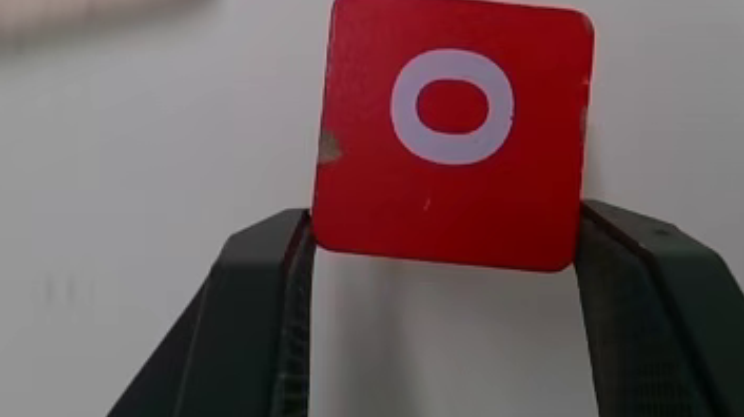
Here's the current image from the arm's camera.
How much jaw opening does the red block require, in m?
0.030 meters.
